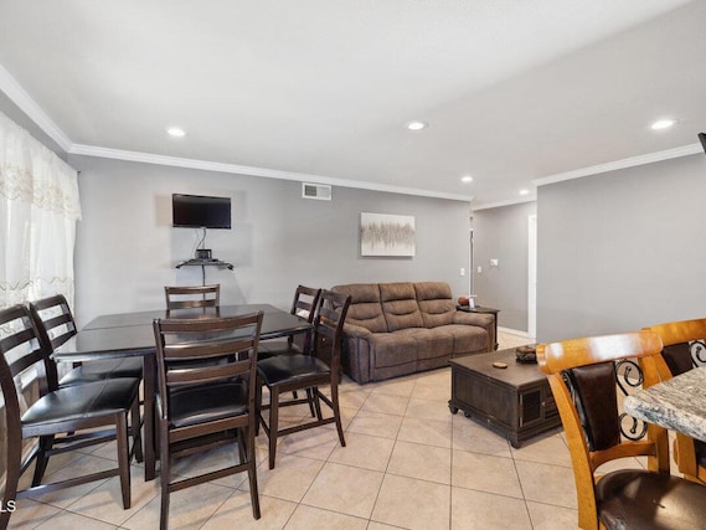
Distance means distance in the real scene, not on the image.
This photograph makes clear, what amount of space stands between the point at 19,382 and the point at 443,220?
17.1 ft

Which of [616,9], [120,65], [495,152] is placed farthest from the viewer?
[495,152]

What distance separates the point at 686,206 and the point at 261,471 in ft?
14.6

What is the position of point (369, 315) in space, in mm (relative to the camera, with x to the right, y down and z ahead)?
(219, 663, 4321)

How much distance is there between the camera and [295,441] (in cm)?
248

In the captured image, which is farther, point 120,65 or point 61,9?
point 120,65

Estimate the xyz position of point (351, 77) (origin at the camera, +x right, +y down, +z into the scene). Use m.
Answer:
(0.00, -1.15, 2.03)

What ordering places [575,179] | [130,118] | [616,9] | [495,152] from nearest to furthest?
1. [616,9]
2. [130,118]
3. [495,152]
4. [575,179]

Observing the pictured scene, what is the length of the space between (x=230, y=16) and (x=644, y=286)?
440 centimetres

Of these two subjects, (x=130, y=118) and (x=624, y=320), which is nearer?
(x=130, y=118)

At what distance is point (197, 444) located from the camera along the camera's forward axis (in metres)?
2.08

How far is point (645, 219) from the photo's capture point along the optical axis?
11.4 ft

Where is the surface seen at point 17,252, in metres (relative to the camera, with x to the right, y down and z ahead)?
(-2.08, -0.08, 2.11)

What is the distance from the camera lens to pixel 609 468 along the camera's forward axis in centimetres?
213

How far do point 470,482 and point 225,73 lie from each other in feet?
9.48

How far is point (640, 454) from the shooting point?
1.11 meters

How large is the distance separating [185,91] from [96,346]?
5.51ft

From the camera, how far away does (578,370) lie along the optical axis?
41.1 inches

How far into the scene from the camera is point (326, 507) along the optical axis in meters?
1.81

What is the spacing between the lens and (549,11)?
4.82 feet

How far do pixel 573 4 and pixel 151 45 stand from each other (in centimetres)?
205

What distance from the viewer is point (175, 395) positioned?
191 cm

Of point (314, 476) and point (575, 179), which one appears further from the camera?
point (575, 179)
